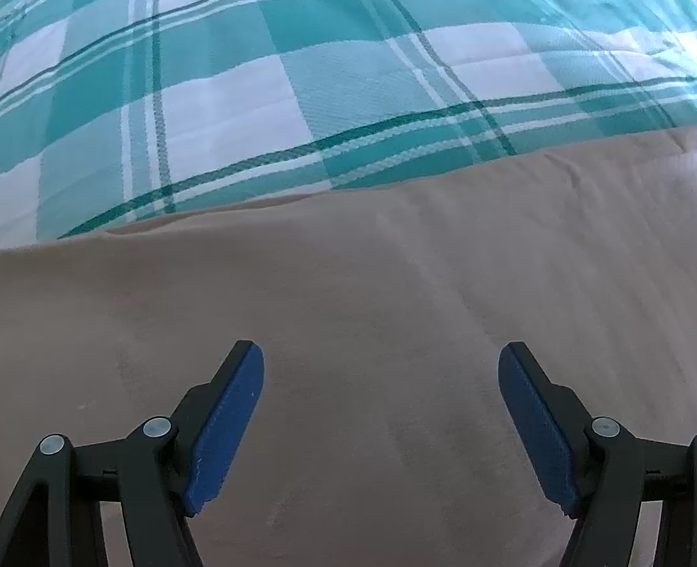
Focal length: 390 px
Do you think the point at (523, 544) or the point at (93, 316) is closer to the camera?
The point at (523, 544).
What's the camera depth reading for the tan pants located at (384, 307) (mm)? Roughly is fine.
I'd estimate 151 mm.
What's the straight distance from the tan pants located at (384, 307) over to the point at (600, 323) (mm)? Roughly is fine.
Around 94 mm, point to point.
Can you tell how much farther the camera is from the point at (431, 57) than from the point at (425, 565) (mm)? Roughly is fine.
107 mm behind.
